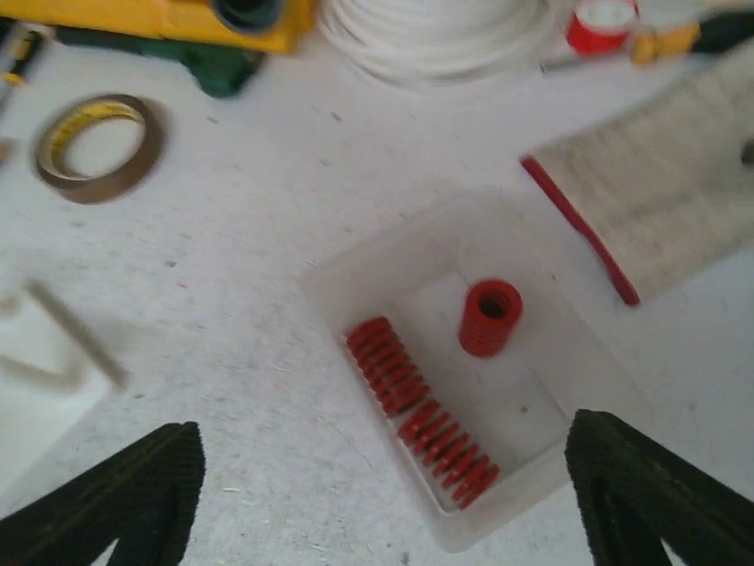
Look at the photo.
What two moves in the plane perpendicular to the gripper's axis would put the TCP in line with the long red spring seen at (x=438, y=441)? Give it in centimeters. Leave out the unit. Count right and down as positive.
3.1, 10.8
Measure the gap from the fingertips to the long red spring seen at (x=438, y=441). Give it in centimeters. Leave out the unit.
15.3
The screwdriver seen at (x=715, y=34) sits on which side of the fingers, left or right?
right
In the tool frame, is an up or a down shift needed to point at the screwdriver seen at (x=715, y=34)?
up
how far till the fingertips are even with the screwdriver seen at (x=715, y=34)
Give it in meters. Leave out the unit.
0.329
